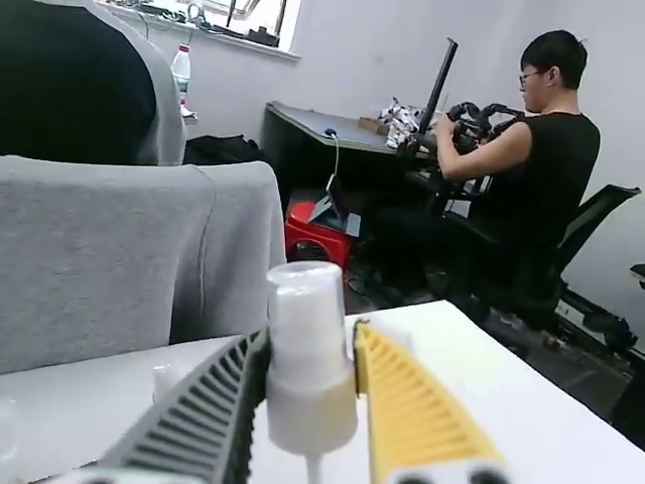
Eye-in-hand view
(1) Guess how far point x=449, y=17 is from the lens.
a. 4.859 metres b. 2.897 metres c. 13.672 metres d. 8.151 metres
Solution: b
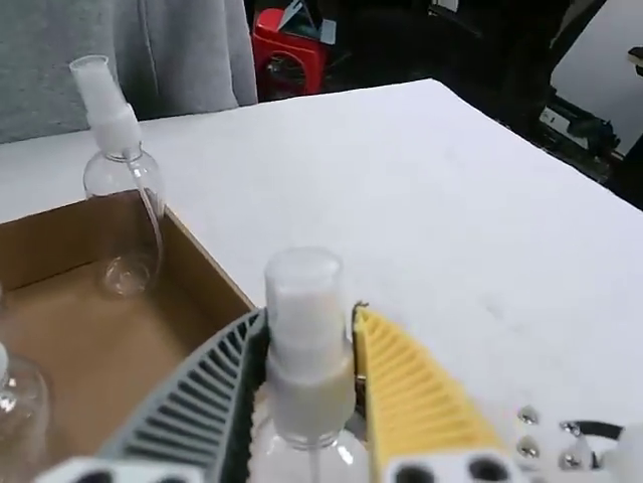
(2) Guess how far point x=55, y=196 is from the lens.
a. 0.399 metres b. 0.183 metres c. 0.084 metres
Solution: a
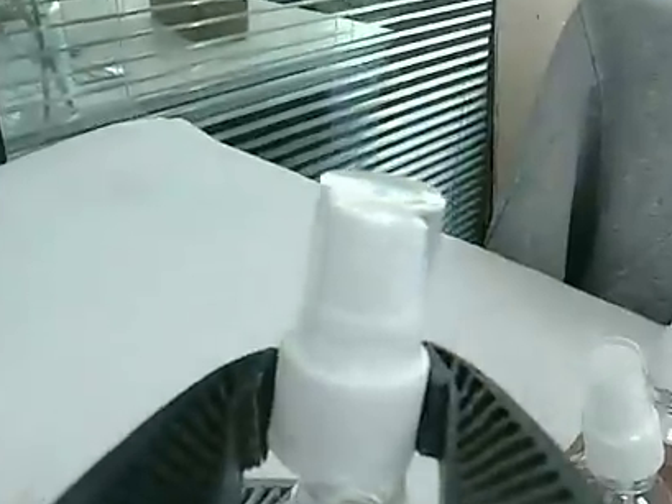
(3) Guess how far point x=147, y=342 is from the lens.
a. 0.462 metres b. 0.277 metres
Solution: a
